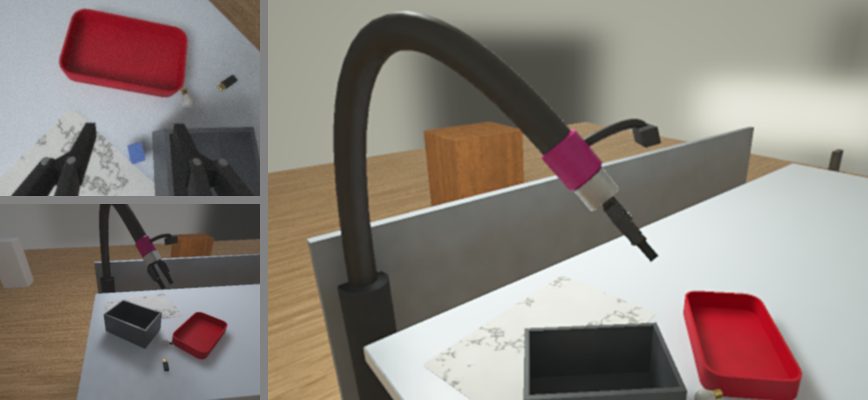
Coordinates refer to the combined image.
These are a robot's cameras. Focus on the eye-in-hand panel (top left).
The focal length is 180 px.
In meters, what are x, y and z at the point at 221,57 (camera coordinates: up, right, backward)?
(0.083, 0.190, -0.364)

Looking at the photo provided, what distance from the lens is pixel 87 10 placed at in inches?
12.80

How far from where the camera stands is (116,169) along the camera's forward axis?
0.300m

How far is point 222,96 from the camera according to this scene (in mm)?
345

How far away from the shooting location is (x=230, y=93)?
0.348 meters

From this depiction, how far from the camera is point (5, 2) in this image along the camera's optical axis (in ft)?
1.159

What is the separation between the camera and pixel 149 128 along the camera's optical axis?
1.051 feet

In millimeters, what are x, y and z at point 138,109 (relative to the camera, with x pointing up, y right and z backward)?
(-21, 17, -326)

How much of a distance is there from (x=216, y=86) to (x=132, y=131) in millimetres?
187

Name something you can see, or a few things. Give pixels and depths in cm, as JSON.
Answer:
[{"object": "tray", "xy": [124, 53], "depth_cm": 34.5}, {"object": "bulb", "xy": [187, 99], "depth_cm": 31.5}, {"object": "block", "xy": [135, 153], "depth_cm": 28.7}, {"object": "plug", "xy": [227, 82], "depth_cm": 34.2}, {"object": "bin", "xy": [213, 148], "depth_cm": 31.7}]

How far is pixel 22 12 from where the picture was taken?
35.2cm

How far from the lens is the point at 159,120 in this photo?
12.79 inches
